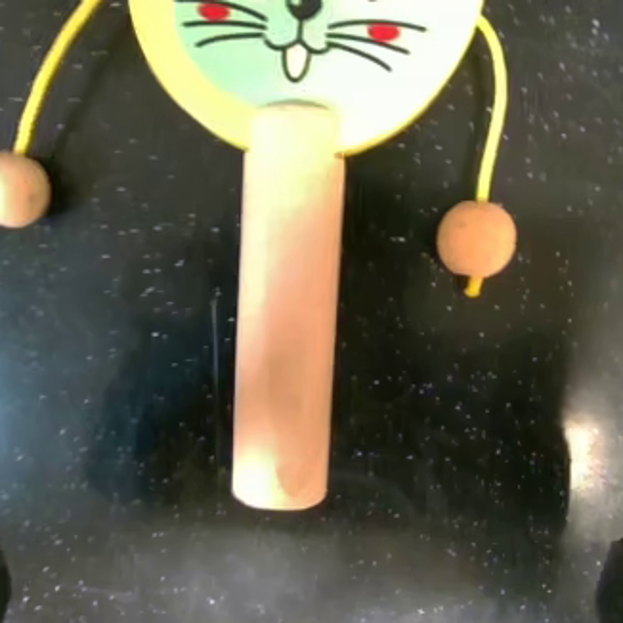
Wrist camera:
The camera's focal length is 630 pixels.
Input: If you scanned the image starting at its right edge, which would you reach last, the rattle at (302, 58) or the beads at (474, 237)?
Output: the rattle
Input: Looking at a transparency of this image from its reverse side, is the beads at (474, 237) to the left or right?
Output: left
